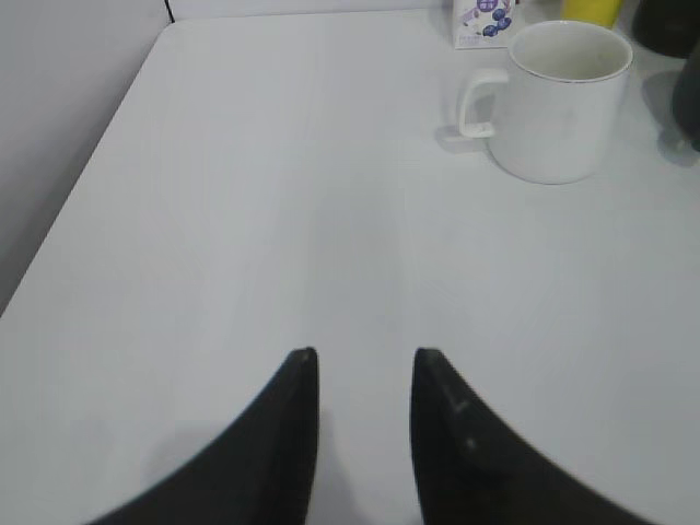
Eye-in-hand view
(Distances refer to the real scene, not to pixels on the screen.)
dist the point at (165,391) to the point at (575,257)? 26.8 centimeters.
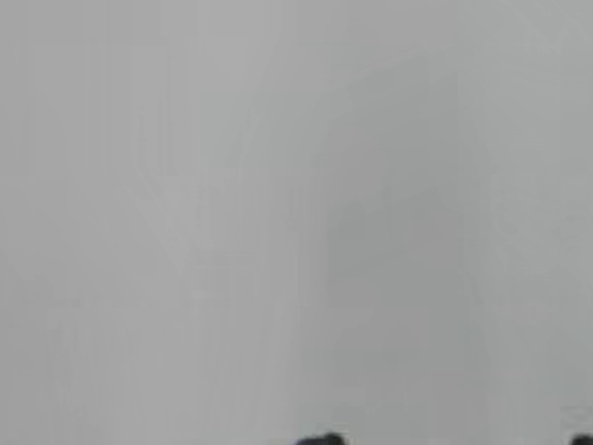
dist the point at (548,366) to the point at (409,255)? 7.0 centimeters.
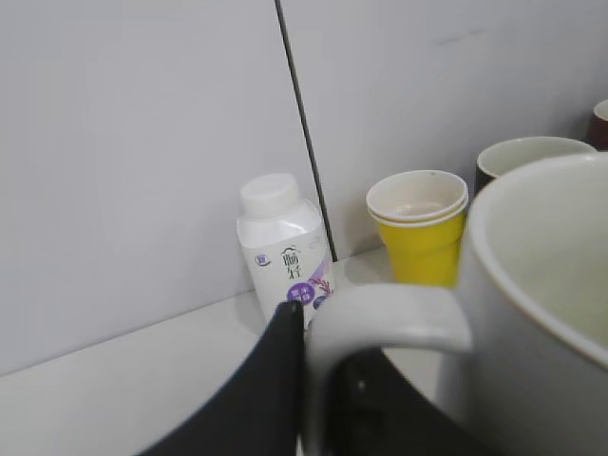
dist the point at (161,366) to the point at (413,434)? 33.0 centimeters.
